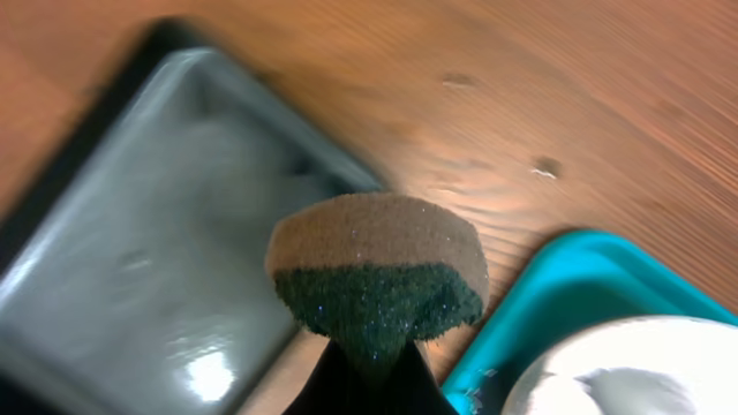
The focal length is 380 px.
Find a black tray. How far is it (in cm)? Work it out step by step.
Pixel: (150, 231)
Endpoints: (40, 178), (275, 358)
Size in the image = √((275 − 40)² + (358 − 178)²) = 296 px
Real size ≈ 20.1 cm
Distance = focal length × real size ÷ size in the image = 380 × 20.1 ÷ 296 = 25.8 cm
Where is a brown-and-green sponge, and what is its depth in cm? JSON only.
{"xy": [378, 259], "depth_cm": 7.4}
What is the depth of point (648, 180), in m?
0.271
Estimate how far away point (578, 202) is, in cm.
27.0
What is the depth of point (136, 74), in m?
0.249
